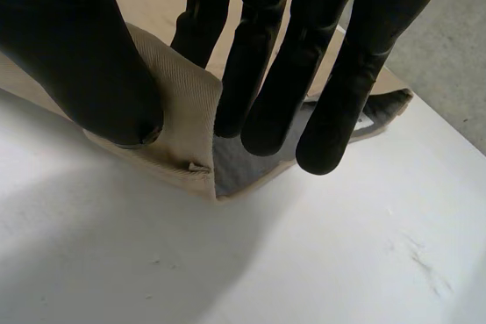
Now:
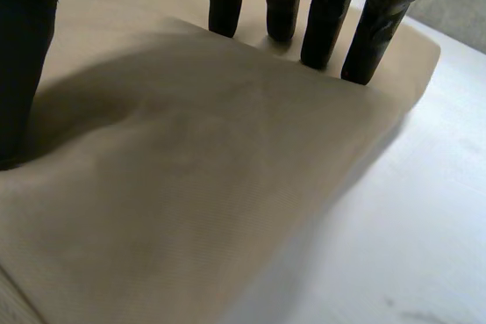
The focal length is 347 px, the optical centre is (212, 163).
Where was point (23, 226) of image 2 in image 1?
out of view
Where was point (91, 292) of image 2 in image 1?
out of view
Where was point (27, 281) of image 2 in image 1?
out of view
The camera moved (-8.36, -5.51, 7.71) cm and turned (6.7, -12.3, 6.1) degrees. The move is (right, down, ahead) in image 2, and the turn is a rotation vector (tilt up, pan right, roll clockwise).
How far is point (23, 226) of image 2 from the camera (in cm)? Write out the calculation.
In image 1: out of view, so can't triangulate
Estimated depth ≈ 11.2 cm
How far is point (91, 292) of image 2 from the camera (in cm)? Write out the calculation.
In image 1: out of view, so can't triangulate
Estimated depth ≈ 10.2 cm
